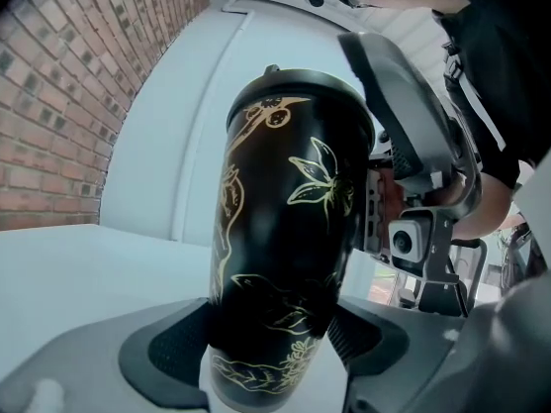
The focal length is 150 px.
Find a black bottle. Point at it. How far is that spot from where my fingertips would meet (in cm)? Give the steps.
Where the fingertips would meet: pixel (277, 294), depth ≈ 11.0 cm
Black bottle: pixel (284, 254), depth ≈ 6.9 cm
Forward = object depth - fingertip depth = 6.9 - 11.0 = -4.1 cm
Right of the fingertips ≈ 0.0 cm
Down from the fingertips ≈ -4.0 cm
Straight-line distance = √(forward² + right² + down²) = √((-4.1)² + 0.0² + (-4.0)²) = 5.7 cm
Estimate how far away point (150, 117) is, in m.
0.47
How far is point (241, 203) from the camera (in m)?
0.07
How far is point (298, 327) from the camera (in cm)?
7.5
